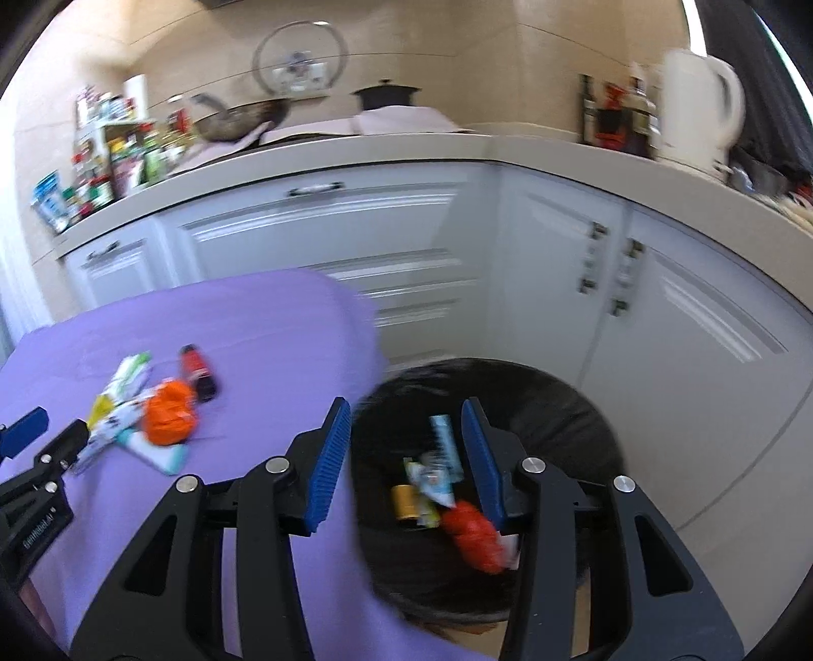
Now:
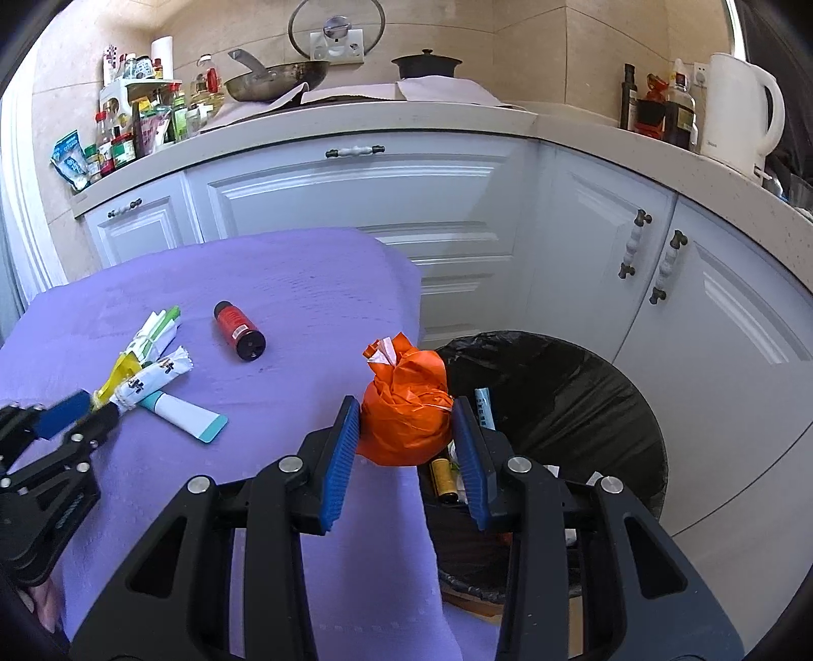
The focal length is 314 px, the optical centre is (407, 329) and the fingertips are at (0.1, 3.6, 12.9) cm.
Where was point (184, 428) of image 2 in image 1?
[152, 462]
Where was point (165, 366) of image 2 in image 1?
[137, 404]
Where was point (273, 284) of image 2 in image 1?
[232, 328]
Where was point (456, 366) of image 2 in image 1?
[409, 396]
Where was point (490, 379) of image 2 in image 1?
[443, 406]
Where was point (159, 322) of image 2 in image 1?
[133, 365]
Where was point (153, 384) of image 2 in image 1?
[126, 420]
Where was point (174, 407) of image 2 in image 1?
[144, 443]
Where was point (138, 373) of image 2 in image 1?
[114, 411]
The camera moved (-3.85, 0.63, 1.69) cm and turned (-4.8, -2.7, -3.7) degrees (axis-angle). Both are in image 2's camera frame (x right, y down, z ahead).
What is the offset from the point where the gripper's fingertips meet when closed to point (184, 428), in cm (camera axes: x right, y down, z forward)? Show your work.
In image 1: (152, 462)
Lens distortion: too large to triangulate
Depth ~ 14.8 cm
Right of the camera ~ -13.5 cm
Down from the camera ~ 6.1 cm
From the fingertips = (right, down, depth) - fingertips = (-13.5, 6.1, 14.8) - (0.1, 3.6, 12.9) = (-13.6, 2.5, 1.9) cm
Between the fingers? no
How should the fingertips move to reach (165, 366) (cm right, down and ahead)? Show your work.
In image 1: (137, 404)
Lens distortion: too large to triangulate
Depth ~ 16.3 cm
Right of the camera ~ -16.2 cm
Down from the camera ~ 2.5 cm
From the fingertips = (right, down, depth) - fingertips = (-16.2, 2.5, 16.3) - (0.1, 3.6, 12.9) = (-16.3, -1.1, 3.4) cm
Between the fingers? no
